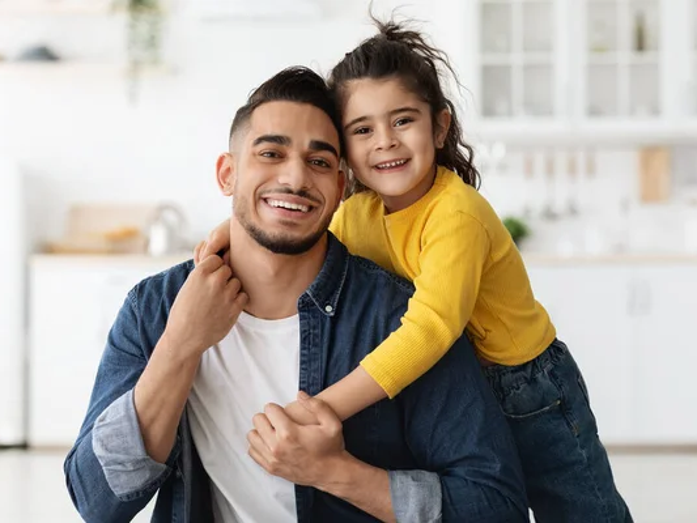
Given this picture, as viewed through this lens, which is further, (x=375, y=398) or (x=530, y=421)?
(x=530, y=421)

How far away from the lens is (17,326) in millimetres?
4736

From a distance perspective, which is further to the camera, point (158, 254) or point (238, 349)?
point (158, 254)

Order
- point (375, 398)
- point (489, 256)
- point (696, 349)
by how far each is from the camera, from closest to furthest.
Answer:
point (375, 398), point (489, 256), point (696, 349)

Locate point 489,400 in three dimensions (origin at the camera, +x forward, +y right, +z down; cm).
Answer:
(148, 22, 22)

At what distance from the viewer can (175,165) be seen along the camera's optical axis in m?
5.32

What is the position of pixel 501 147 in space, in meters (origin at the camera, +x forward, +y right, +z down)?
(5.22, 0.85, -0.64)

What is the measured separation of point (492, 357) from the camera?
1.84 m

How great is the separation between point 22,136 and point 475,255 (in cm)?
423

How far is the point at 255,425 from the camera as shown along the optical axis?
4.59 ft

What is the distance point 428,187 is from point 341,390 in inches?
23.3

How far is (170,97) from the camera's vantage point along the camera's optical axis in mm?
5326

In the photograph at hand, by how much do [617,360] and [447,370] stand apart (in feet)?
10.9

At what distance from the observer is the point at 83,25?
527 centimetres

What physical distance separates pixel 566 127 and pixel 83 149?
2.68 m

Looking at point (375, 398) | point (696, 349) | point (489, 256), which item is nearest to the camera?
point (375, 398)

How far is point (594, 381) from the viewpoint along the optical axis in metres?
4.61

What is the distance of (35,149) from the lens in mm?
5298

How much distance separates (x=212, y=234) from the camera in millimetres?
1672

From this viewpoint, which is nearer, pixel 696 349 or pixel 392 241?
pixel 392 241

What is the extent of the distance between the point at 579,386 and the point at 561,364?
70 millimetres

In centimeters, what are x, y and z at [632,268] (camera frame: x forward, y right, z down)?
(460, 139, 4)

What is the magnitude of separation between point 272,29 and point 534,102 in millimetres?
1538
